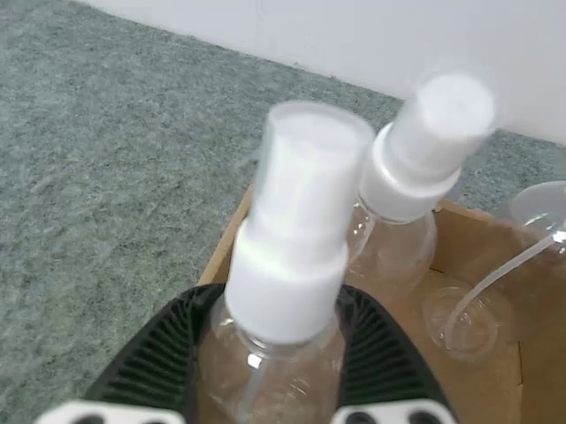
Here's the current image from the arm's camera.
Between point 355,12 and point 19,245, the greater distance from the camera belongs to point 355,12.
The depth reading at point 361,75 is 12.7 in.
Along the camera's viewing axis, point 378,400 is 3.2 in out.
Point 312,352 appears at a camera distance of 4.1 in.
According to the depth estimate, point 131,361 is 3.5 in from the camera.
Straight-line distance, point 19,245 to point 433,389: 8.4 in.
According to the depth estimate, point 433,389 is 3.3 in from the camera.
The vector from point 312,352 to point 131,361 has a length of 1.7 in.
